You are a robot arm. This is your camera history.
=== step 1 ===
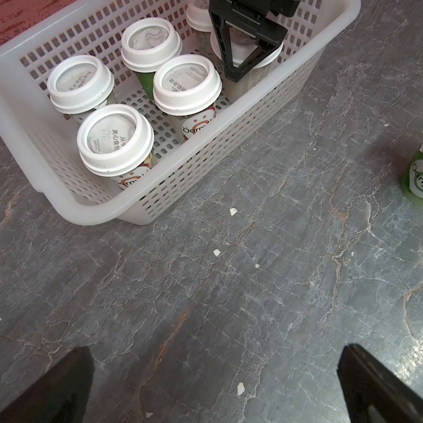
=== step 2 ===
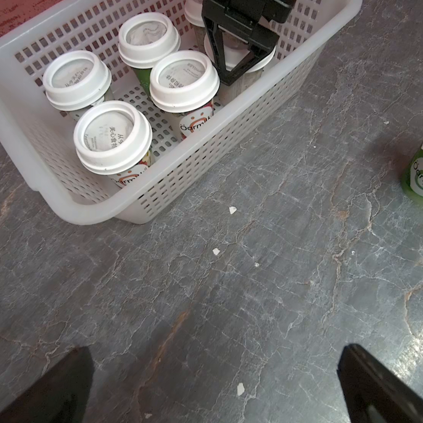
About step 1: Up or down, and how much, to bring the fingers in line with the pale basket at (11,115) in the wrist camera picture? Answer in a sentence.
Jog 0.055m up.
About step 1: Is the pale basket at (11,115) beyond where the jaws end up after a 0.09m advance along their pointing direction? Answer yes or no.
Yes
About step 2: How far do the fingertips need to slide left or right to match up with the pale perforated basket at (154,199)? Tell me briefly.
About 0.059m to the left.
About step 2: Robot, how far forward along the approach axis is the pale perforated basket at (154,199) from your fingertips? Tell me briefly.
Roughly 0.160m ahead of the tips.
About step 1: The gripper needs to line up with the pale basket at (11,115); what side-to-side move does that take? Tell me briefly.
For the pale basket at (11,115): 0.192m to the left.
